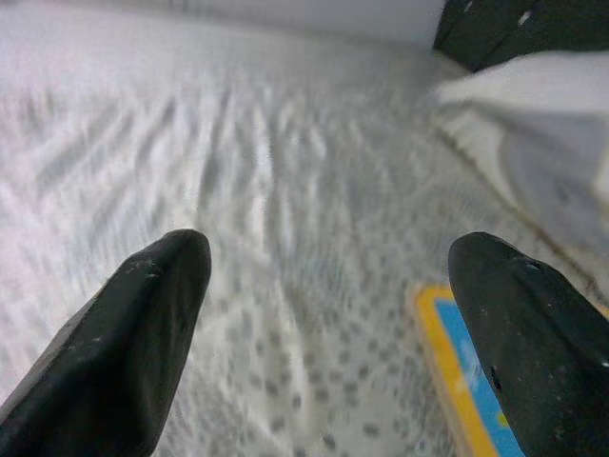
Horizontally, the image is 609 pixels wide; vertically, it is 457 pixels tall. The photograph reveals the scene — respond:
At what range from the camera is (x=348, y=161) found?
19.31 inches

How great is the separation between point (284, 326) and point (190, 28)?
100.4 cm

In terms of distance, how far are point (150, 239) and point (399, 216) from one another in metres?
0.241

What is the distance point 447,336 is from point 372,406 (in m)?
0.081

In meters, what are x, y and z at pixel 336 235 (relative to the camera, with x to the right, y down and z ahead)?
(0.027, 0.007, 0.356)

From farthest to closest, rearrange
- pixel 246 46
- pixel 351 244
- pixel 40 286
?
pixel 246 46 > pixel 351 244 > pixel 40 286

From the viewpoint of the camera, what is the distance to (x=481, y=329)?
3.41 inches

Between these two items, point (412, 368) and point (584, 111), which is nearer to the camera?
point (412, 368)

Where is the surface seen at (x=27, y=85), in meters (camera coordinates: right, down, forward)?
(-0.388, -0.198, 0.534)

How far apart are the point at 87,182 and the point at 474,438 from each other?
373 millimetres

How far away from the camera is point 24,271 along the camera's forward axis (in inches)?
10.45

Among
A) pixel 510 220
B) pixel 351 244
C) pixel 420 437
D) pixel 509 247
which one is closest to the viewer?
pixel 509 247

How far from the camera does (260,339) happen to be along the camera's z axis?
9.85 inches

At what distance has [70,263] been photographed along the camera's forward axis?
27.7cm

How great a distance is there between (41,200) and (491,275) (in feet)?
1.208

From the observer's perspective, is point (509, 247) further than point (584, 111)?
No

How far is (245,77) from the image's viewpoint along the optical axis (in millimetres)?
713

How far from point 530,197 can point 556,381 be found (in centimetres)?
43.2

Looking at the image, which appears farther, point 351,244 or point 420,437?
point 351,244

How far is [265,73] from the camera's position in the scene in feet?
2.467

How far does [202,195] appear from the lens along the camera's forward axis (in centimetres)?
37.6

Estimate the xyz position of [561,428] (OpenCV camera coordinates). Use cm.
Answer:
(4.0, 3.2, 6.1)

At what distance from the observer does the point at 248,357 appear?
9.39 inches
